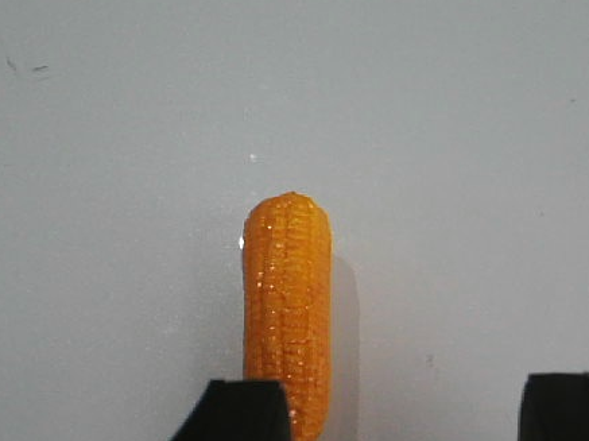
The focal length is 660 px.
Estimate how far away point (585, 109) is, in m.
0.40
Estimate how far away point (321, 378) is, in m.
0.30
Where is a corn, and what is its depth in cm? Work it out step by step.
Pixel: (287, 231)
Edge pixels: (244, 327), (329, 327)
Span in pixels = 329 - 244 = 85 px
True span ≈ 3.9 cm
Distance = focal length × true span / span in pixels = 660 × 3.9 / 85 = 30.3 cm
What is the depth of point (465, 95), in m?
0.41
